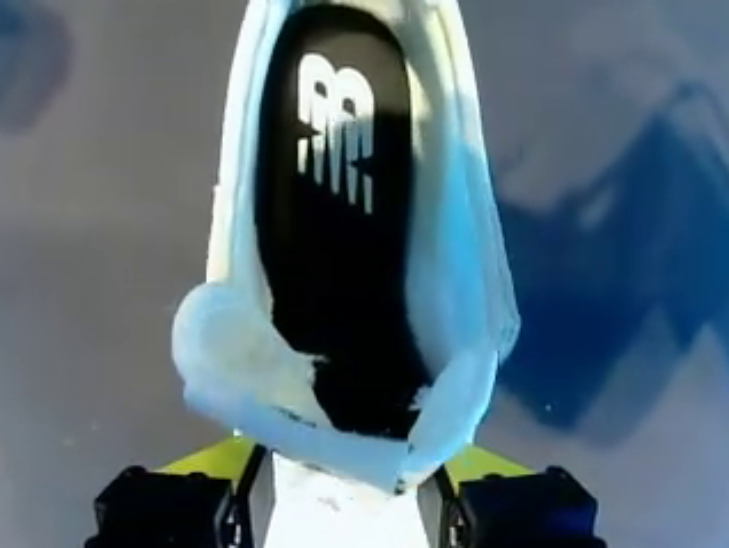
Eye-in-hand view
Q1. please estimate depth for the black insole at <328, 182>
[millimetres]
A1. It's about 175 mm away.

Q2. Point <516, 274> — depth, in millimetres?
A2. Somewhere near 226 mm.

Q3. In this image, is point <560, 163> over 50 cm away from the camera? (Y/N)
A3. N.

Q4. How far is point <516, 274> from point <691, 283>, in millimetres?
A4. About 117 mm, straight-line.

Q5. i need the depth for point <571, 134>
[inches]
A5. The depth is 8.5 in.

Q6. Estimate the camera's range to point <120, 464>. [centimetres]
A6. 23.1 cm from the camera.

